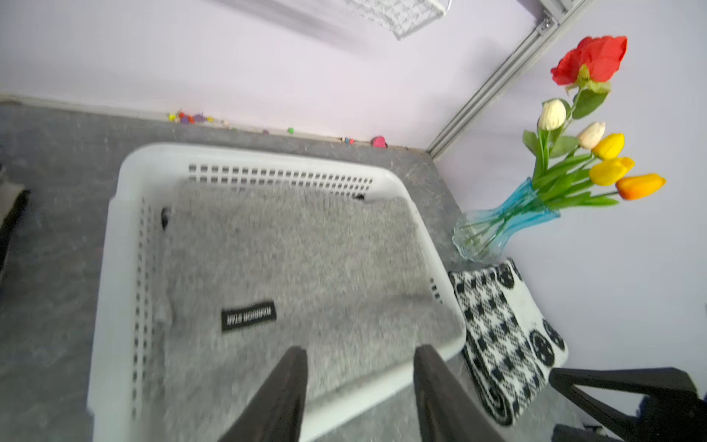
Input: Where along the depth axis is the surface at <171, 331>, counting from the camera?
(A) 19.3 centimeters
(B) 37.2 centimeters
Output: A
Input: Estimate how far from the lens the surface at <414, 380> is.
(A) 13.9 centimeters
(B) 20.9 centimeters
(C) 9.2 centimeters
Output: C
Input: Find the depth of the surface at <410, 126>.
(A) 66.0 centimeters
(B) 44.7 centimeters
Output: A
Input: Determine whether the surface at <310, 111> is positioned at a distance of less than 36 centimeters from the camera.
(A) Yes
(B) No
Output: B
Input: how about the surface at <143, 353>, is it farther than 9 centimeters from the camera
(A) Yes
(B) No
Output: A
